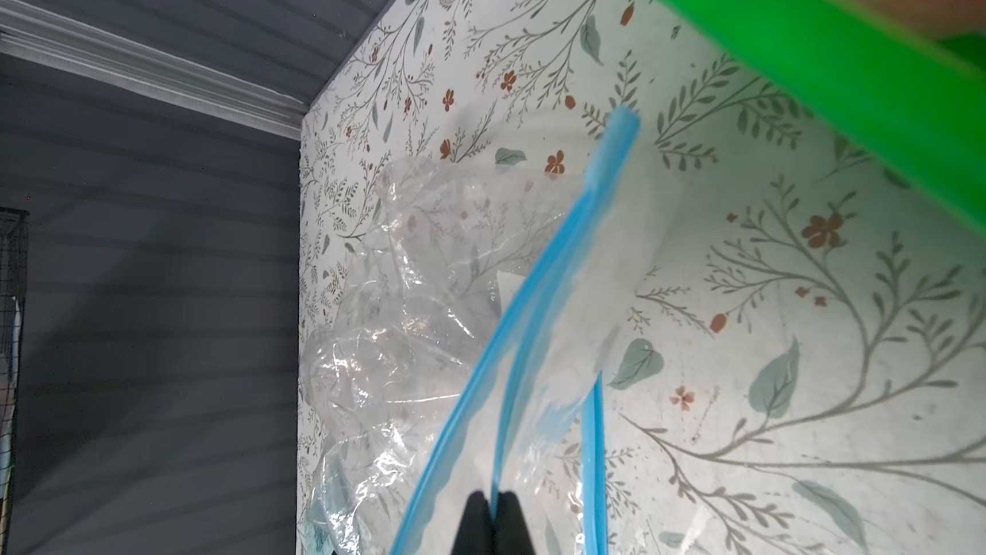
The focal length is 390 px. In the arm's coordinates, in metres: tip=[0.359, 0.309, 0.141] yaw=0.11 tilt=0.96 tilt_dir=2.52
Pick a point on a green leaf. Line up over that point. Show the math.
Green leaf: pixel (819, 494)
Where the gripper would land: (698, 433)
Error right in the picture ≈ 0.043 m
Error up in the picture ≈ -0.015 m
Picture right, in the arm's axes = (cos(yaw), sin(yaw)) = (cos(0.11), sin(0.11)) = (0.994, 0.110)
Picture up, in the arm's axes = (-sin(yaw), cos(yaw)) = (-0.110, 0.994)
Move = error right · picture right + error up · picture up = 0.043 · (0.994, 0.110) + (-0.015) · (-0.110, 0.994) = (0.044, -0.010) m
New position = tip + move = (0.359, 0.309) + (0.044, -0.010) = (0.403, 0.299) m
Length of the move = √(0.044² + (-0.010)²) = 0.045 m
Lined up to begin with (within 0.02 m)? 0.045 ≥ 0.02, so no
